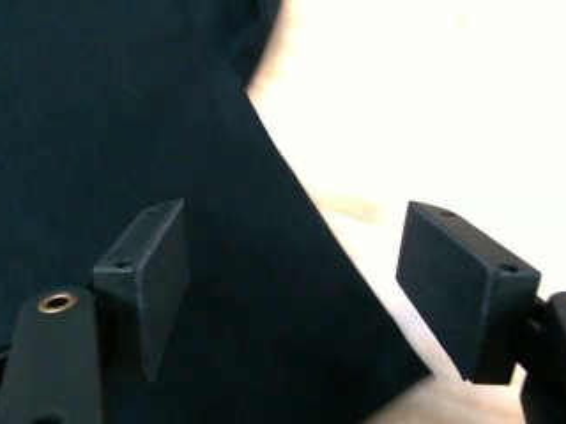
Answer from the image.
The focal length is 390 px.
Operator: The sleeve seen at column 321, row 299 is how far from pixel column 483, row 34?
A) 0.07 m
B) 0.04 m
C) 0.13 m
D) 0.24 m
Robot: C
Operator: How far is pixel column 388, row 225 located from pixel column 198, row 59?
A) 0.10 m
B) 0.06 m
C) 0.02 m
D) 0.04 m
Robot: A
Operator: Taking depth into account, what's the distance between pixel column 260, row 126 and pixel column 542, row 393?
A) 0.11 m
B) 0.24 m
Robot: A
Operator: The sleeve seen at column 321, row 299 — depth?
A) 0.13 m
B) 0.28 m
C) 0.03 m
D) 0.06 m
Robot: A
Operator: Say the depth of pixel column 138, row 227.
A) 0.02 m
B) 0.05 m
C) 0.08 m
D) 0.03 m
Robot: C
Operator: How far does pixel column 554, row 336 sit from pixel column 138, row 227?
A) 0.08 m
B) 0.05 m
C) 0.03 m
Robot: A
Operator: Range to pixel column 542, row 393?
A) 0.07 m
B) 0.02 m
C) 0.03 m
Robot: A
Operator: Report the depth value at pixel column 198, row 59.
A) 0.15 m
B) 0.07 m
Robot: A
